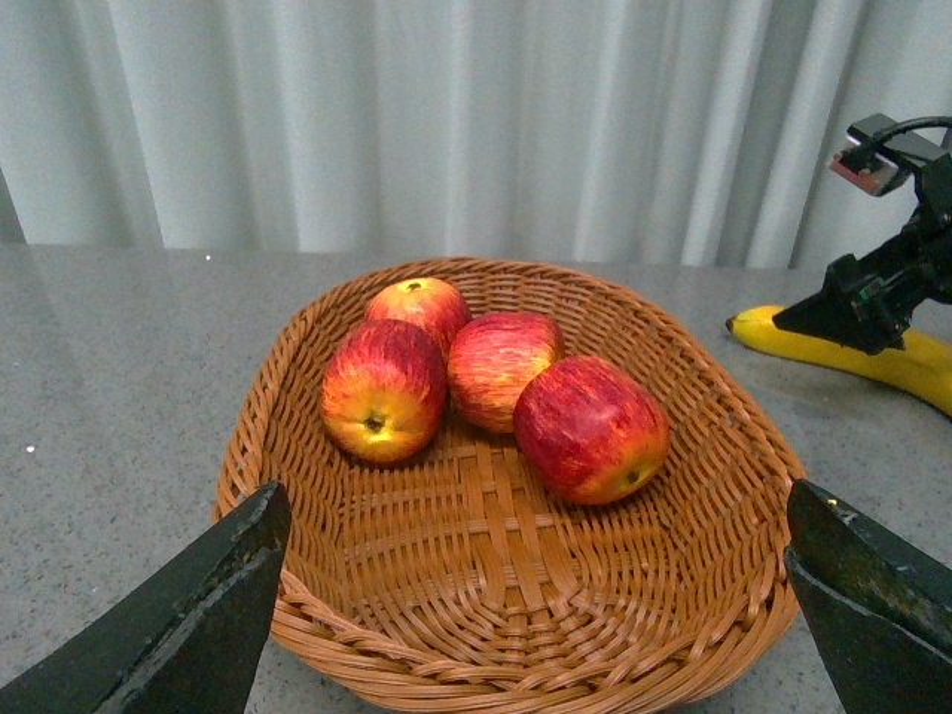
Lining up the fingers on the basket @ column 491, row 677 means moving them 0 centimeters to the left and 8 centimeters down.
The arm's lateral step to align the jaws with the apples @ column 588, row 426 is 4 centimeters to the right.
The camera is separated from the apples @ column 588, row 426 by 26 centimeters.
